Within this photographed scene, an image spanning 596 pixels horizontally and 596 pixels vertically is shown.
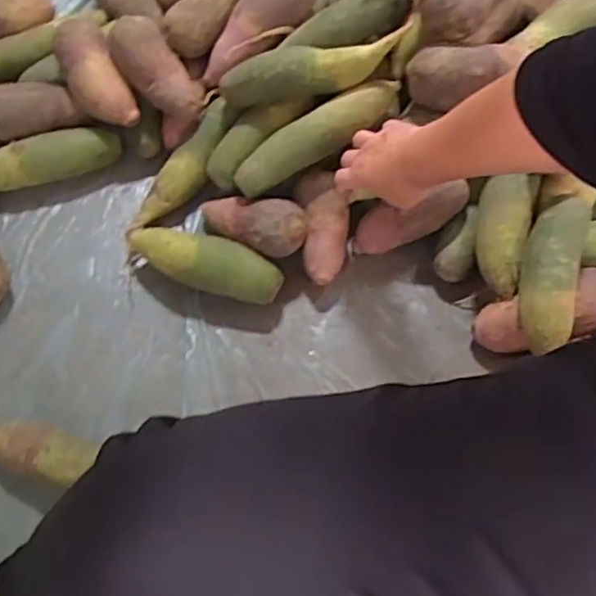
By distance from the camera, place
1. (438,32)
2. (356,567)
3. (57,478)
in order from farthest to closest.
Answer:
(438,32) > (57,478) > (356,567)

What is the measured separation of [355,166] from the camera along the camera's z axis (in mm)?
639

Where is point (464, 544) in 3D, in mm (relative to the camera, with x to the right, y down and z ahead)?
(72, 107, 280)

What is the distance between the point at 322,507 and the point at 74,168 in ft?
2.093

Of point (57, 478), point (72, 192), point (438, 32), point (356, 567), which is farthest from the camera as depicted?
point (72, 192)

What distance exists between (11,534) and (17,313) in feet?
0.796

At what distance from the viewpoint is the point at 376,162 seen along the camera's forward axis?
1.972 ft

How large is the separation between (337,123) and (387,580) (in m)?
0.536

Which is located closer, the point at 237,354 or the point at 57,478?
the point at 57,478

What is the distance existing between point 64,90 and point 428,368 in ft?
1.850

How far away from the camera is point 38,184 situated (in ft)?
2.511

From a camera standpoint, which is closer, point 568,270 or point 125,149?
point 568,270

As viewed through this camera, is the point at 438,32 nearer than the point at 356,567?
No

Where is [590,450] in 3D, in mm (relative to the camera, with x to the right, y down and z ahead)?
(128, 67, 288)

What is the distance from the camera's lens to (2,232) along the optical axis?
0.761 metres

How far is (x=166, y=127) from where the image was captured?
0.774 metres

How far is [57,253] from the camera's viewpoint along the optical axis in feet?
2.441

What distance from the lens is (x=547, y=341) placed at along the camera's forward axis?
2.072 feet

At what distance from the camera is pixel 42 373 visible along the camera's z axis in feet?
2.208

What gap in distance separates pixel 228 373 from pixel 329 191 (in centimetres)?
24.0

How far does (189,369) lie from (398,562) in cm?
46.1

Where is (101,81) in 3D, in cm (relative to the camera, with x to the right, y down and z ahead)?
(-23.6, -26.1, 72.6)

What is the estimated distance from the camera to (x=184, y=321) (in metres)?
0.719
